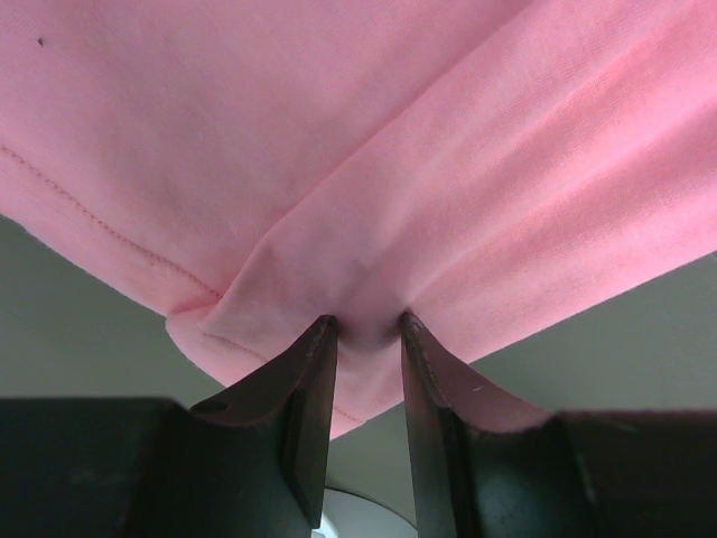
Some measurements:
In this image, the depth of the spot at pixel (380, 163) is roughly 11cm.
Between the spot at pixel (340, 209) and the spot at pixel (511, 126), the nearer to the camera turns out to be the spot at pixel (511, 126).
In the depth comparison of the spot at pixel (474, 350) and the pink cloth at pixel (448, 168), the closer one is the pink cloth at pixel (448, 168).
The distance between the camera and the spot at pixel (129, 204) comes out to 13cm.
